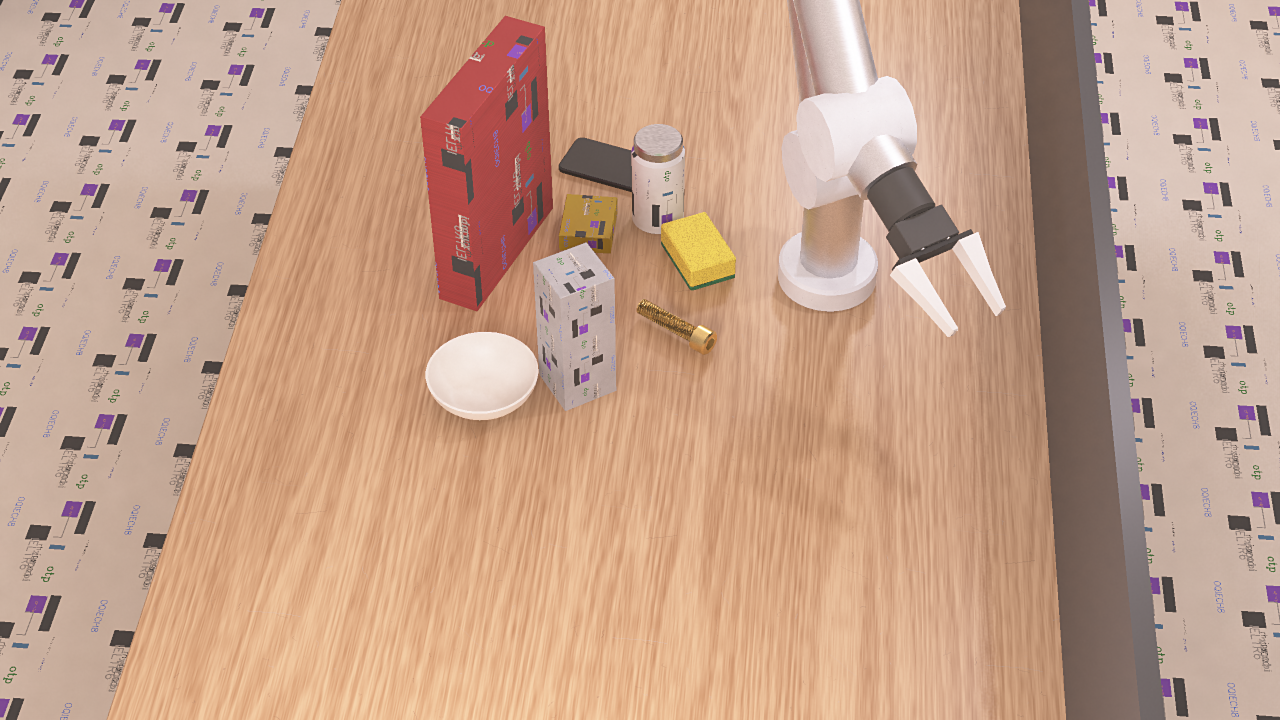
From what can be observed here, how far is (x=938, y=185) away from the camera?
2.593 m

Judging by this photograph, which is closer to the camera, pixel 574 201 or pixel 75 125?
pixel 574 201

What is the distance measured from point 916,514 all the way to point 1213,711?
96.3cm

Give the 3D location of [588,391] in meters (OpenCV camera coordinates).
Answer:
(-0.060, 0.036, 2.317)

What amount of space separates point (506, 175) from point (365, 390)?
30.6 centimetres

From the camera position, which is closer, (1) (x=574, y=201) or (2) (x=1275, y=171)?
(1) (x=574, y=201)

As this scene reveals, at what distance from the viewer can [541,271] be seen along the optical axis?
7.273 ft

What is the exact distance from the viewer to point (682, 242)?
2468 millimetres

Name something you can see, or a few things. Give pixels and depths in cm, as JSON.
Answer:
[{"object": "bowl", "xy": [482, 375], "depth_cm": 235.5}, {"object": "box", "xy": [489, 161], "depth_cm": 232.7}]

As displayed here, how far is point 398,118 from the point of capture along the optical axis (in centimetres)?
269.0

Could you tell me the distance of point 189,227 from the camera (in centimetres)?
366.9

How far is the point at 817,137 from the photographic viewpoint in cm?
216.0

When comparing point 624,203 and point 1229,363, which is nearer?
point 624,203

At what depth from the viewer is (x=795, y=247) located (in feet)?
8.074

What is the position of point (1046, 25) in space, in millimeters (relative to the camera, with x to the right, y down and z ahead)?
(516, -424, 2539)

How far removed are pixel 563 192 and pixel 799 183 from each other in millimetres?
382

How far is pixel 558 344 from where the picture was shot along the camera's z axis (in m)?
2.252

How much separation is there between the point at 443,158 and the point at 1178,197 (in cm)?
189.6
